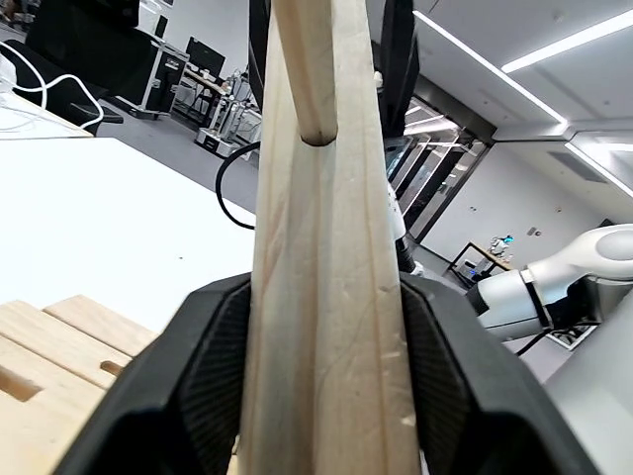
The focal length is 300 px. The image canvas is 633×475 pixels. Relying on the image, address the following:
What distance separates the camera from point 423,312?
0.219 ft

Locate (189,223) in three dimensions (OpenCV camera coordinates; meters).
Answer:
(-0.241, -0.066, 0.540)

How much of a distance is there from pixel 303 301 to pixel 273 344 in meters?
0.013

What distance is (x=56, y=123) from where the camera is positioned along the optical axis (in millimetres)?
609

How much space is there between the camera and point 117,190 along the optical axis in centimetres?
50.6

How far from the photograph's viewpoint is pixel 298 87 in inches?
3.24

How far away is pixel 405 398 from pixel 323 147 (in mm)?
74

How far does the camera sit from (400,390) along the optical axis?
0.068 m

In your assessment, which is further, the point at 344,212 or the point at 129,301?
the point at 129,301

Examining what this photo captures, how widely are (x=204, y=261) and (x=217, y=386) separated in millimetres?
432

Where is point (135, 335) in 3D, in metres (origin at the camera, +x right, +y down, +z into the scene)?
(-0.168, 0.068, 0.270)

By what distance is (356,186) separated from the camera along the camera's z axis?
8.9cm

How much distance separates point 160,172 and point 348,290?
71.0 centimetres

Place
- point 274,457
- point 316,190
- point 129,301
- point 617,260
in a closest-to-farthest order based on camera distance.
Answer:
point 274,457 < point 316,190 < point 617,260 < point 129,301

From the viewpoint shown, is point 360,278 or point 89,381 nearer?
point 360,278

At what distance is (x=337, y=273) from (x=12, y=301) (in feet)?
0.983

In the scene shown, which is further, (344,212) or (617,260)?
(617,260)

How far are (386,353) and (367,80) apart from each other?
9.2cm

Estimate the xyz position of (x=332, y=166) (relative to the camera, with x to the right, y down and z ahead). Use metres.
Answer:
(0.003, -0.029, 0.091)

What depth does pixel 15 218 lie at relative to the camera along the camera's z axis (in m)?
0.342

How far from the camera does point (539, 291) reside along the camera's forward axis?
0.314 metres

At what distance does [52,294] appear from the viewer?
288 mm

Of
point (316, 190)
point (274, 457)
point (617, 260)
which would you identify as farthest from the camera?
point (617, 260)
